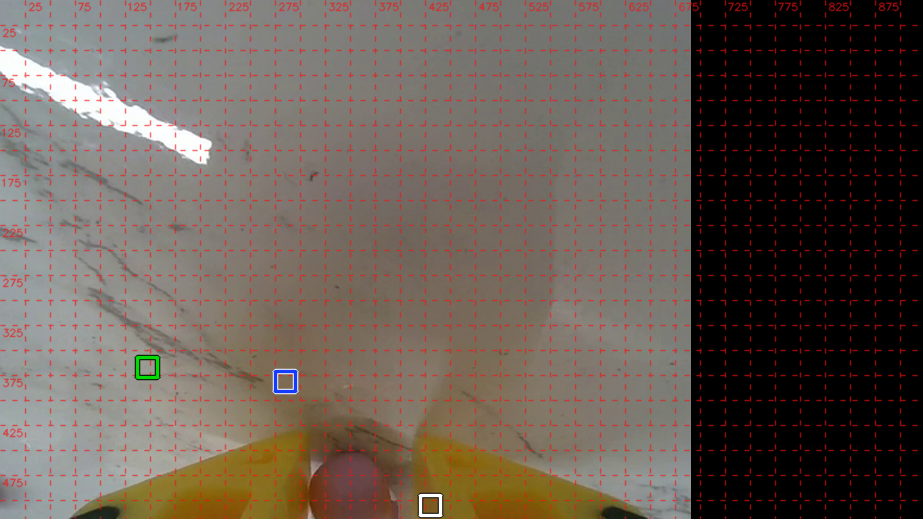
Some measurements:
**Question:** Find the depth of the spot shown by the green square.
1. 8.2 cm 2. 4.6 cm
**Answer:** 1. 8.2 cm

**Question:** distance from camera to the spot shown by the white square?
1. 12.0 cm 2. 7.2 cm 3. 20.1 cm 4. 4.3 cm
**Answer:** 2. 7.2 cm

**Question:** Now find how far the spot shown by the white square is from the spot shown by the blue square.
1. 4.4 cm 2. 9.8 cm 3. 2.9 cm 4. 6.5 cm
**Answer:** 3. 2.9 cm

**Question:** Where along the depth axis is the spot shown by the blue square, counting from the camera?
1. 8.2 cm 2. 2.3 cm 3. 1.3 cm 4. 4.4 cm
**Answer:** 1. 8.2 cm

